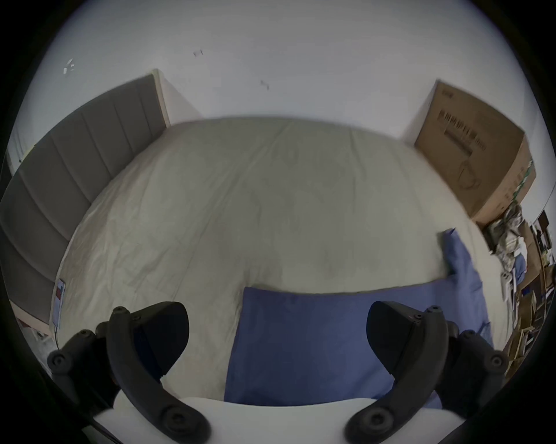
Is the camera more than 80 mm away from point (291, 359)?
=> Yes.
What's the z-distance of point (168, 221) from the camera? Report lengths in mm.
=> About 291 mm.
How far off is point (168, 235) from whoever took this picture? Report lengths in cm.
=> About 27.2 cm.
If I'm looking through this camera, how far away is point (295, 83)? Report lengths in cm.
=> About 58.2 cm.
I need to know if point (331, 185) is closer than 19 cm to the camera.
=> No.
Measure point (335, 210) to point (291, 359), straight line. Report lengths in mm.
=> About 277 mm.
